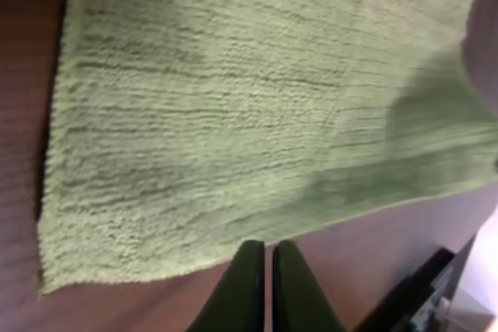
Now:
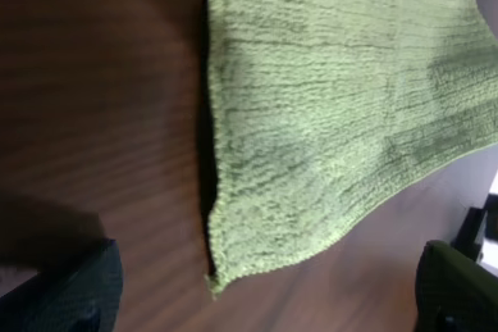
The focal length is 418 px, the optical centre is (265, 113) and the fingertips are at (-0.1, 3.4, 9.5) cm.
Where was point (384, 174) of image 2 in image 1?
[299, 209]
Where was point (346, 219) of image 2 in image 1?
[227, 248]
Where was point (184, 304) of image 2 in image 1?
[3, 297]
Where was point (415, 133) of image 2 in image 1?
[354, 172]
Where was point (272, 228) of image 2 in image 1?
[114, 246]
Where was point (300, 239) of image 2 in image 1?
[146, 261]
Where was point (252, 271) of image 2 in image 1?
[94, 279]
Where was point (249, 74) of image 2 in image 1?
[112, 97]
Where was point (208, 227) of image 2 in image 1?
[37, 233]
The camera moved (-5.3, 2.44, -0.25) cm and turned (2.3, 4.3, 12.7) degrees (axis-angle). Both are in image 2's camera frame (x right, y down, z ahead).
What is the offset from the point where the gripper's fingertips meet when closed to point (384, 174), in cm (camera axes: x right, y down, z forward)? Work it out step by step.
Match in image 1: (299, 209)
Lens distortion: small
Without the rotation = (299, 209) rotated by (-2.3, -4.3, -12.7) degrees = (290, 220)
Disparity in x = 290 - 384 = -94 px
Pixels from centre = 290 - 265 = 25 px
Depth = (focal length * move right - pixels from centre * move ahead) / disparity = (418 * (-5.3) - 25 * (-0.25)) / (-94) = (-2215.4 - (-6.25)) / (-94) = -2209.15 / (-94) = 23.5 cm
Right of the camera = (x - centre x) * depth / focal length = (384 - 265) * 23.5 / 418 = 6.7 cm
Down from the camera = (y - centre y) * depth / focal length = (174 - 113) * 23.5 / 418 = 3.4 cm
Offset = (right, down, depth) - fingertips = (6.7, 3.4, 23.5) - (-0.1, 3.4, 9.5) = (6.8, 0.0, 14.0) cm
Between the fingers? no
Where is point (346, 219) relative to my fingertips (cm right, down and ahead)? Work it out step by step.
Match in image 1: (227, 248)
Lens distortion: small
Without the rotation = (227, 248) rotated by (-2.3, -4.3, -12.7) degrees = (228, 276)
Disparity in x = 228 - 346 = -118 px
Pixels from centre = 228 - 265 = -37 px
Depth = (focal length * move right - pixels from centre * move ahead) / disparity = (418 * (-5.3) - (-37) * (-0.25)) / (-118) = (-2215.4 - 9.25) / (-118) = -2224.65 / (-118) = 18.9 cm
Right of the camera = (x - centre x) * depth / focal length = (346 - 265) * 18.9 / 418 = 3.7 cm
Down from the camera = (y - centre y) * depth / focal length = (219 - 113) * 18.9 / 418 = 4.8 cm
Offset = (right, down, depth) - fingertips = (3.7, 4.8, 18.9) - (-0.1, 3.4, 9.5) = (3.8, 1.4, 9.4) cm
Between the fingers? no
